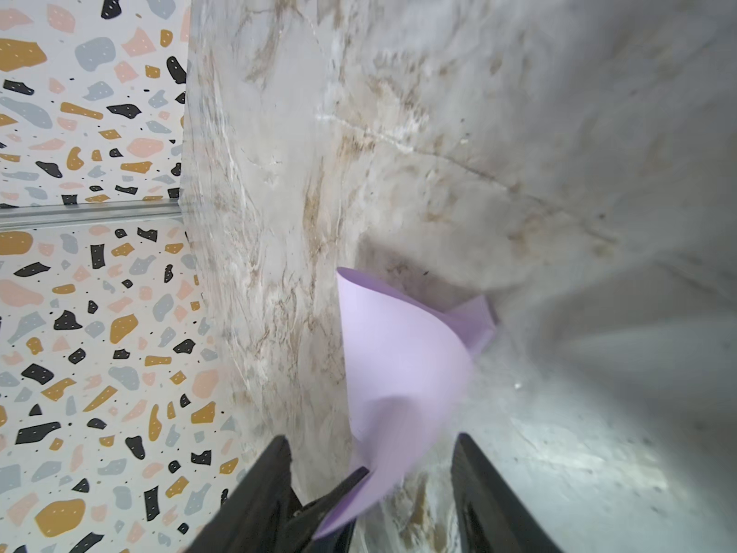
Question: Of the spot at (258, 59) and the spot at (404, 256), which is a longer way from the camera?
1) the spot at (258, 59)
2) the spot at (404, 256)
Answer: 1

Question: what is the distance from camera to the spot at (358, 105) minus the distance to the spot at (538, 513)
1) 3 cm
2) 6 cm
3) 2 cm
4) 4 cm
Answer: 4

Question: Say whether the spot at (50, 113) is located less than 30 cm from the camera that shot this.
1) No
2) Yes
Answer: 1

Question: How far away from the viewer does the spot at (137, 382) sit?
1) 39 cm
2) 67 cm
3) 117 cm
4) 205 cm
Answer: 2

